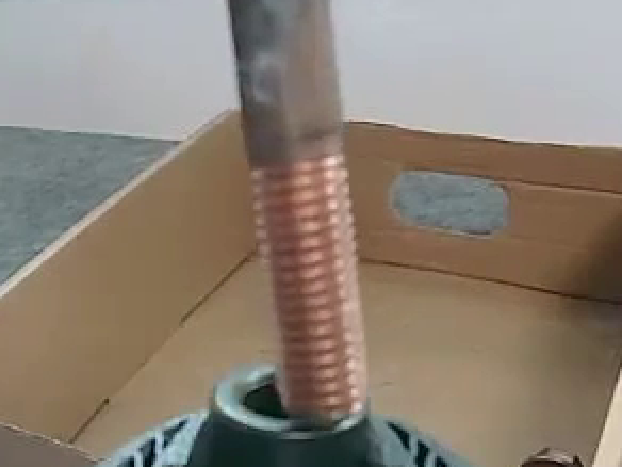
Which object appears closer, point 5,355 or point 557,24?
point 5,355

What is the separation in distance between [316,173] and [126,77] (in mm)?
437

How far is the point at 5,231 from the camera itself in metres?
0.46

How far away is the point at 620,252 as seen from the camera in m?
0.35

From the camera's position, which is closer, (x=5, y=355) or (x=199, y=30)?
(x=5, y=355)

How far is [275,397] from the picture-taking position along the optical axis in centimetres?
11.9

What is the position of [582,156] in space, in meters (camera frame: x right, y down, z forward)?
(0.097, -0.028, 0.342)

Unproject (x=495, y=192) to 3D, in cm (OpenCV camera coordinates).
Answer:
(8.8, -1.9, 45.8)

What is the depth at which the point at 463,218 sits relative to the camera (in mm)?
442

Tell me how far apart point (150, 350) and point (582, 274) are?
0.17 m

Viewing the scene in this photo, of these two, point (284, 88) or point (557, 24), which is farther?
point (557, 24)

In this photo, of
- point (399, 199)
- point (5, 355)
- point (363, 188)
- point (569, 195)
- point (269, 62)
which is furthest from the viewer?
point (399, 199)

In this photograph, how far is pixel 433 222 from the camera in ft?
1.45

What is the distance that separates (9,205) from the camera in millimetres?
485

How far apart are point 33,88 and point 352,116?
18.7cm

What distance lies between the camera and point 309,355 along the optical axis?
0.11m

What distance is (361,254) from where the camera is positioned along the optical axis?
40.5 centimetres

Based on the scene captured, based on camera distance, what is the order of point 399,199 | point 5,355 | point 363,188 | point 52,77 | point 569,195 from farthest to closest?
point 52,77
point 399,199
point 363,188
point 569,195
point 5,355

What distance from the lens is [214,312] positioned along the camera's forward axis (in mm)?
382

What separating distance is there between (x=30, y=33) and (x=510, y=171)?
0.29 metres

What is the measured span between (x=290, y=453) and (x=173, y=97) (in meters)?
0.43

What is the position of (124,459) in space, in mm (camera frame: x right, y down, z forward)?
(-21, 26, 112)

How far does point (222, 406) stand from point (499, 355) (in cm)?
24.7
